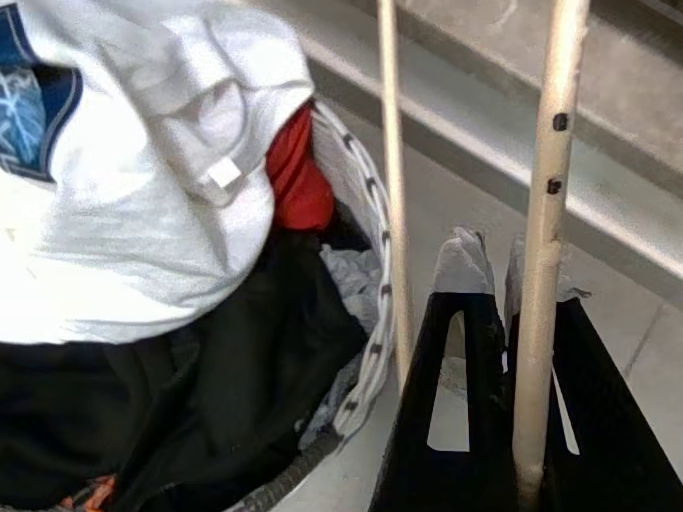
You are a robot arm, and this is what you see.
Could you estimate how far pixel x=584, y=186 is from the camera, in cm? That's 66.3 centimetres.
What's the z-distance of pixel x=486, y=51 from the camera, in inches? Pixel x=486, y=51 sits about 21.2 inches away.
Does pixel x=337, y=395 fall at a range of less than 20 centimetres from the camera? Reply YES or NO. NO
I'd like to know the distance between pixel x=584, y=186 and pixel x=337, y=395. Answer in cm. The distance is about 39.9 centimetres.
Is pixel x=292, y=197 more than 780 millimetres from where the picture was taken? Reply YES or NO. NO
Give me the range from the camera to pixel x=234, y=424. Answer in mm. Its depth is about 396 millimetres.
